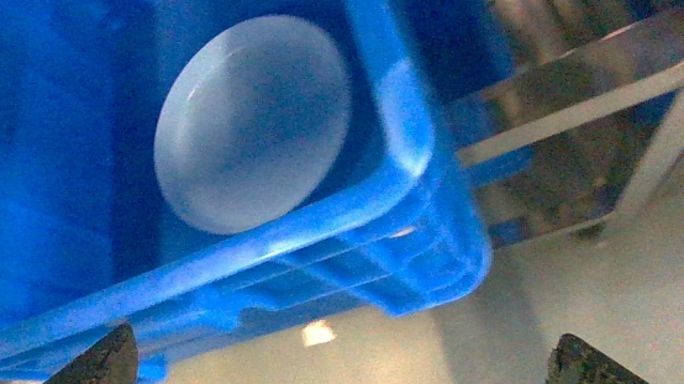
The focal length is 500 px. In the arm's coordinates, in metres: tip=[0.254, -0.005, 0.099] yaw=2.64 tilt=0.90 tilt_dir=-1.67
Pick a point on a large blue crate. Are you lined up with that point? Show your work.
Large blue crate: pixel (43, 236)
Spot straight below the gripper: (476, 365)
Offset right in the picture: about -0.314 m
Offset up in the picture: about 0.095 m
Picture right, in the arm's axes = (cos(yaw), sin(yaw)) = (cos(2.64), sin(2.64)) = (-0.877, 0.481)
Picture up, in the arm's axes = (-sin(yaw), cos(yaw)) = (-0.481, -0.877)
Move = offset right * picture right + offset up * picture up = -0.314 * (-0.877, 0.481) + 0.095 * (-0.481, -0.877) = (0.230, -0.234) m
New position = tip + move = (0.254, -0.005) + (0.230, -0.234) = (0.484, -0.239) m
Distance to move = sqrt(0.230^2 + (-0.234)^2) = 0.328 m
Lined up (within 0.02 m)? 0.328 >= 0.02, so no
